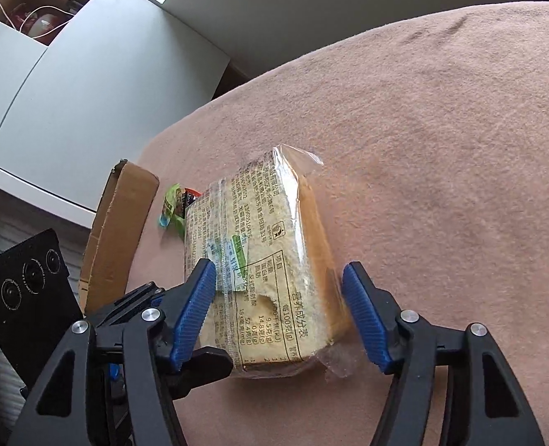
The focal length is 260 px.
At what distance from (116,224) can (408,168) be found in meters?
0.358

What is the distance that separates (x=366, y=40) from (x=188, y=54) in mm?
666

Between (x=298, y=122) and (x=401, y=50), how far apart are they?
3.86 inches

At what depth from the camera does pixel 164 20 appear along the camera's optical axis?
530mm

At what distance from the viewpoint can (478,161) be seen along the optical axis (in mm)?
90

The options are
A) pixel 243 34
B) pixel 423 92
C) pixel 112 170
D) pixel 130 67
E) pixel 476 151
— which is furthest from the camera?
pixel 243 34

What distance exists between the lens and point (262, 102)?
0.230 m

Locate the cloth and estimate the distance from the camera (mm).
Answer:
[461,145], 98 mm

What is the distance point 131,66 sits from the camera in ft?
1.637

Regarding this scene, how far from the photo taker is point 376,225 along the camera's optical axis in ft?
0.401

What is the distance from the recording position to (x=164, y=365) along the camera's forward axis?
0.209 feet

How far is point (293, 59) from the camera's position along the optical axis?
0.666m

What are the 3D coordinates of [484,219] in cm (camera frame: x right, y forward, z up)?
(9.2, 8.4, -0.1)

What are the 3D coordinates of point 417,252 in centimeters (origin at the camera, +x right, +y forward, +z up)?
(6.5, 10.3, -1.5)

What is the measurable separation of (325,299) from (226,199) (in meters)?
0.071

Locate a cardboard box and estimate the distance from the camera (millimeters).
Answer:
(117, 233), 318 millimeters

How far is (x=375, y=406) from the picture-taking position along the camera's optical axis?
0.090m

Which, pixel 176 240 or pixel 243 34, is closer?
pixel 176 240

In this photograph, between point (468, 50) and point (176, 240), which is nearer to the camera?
point (468, 50)
